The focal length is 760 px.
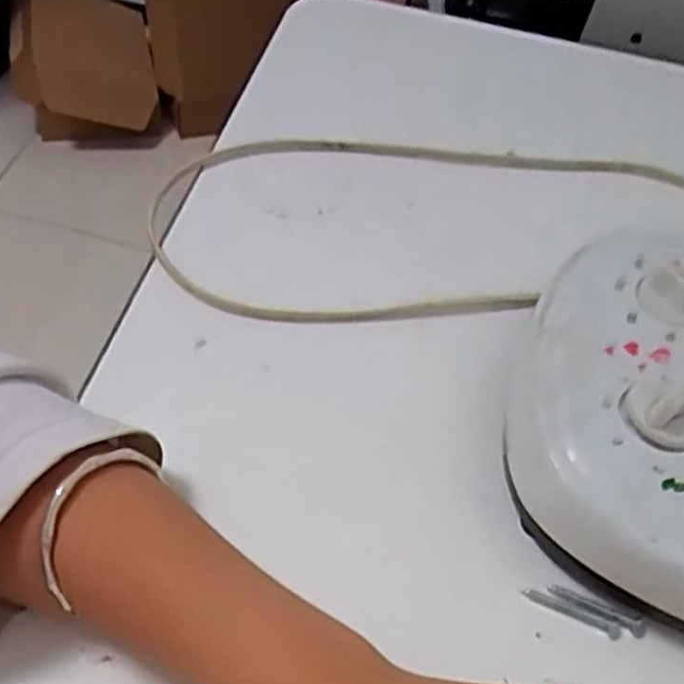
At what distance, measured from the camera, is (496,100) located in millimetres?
559

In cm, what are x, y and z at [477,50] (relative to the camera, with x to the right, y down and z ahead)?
(8.6, -18.6, 55.6)

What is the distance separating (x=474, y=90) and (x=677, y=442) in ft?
1.116

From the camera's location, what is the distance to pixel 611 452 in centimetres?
27.7

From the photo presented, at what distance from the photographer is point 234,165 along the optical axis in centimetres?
43.0

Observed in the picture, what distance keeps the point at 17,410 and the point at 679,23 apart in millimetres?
556

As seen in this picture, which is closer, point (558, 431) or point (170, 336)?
point (558, 431)

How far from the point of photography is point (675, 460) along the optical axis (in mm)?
278

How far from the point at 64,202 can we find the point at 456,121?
3.891ft

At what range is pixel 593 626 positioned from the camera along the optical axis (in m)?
0.277

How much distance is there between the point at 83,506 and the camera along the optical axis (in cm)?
22.3

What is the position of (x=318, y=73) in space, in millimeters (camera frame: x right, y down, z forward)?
(-18, -166, 524)

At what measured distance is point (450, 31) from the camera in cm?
55.3

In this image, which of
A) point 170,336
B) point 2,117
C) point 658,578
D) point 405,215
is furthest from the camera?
point 2,117

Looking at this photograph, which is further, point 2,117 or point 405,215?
point 2,117

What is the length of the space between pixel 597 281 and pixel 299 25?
0.970 ft

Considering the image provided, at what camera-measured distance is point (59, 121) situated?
60.21 inches

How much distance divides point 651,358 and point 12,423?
0.783ft

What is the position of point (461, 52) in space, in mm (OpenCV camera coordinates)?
(75, -184, 553)

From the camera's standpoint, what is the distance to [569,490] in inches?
10.63

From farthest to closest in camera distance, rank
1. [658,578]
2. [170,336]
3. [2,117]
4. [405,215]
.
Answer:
[2,117] → [405,215] → [170,336] → [658,578]

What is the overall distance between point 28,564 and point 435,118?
424 millimetres
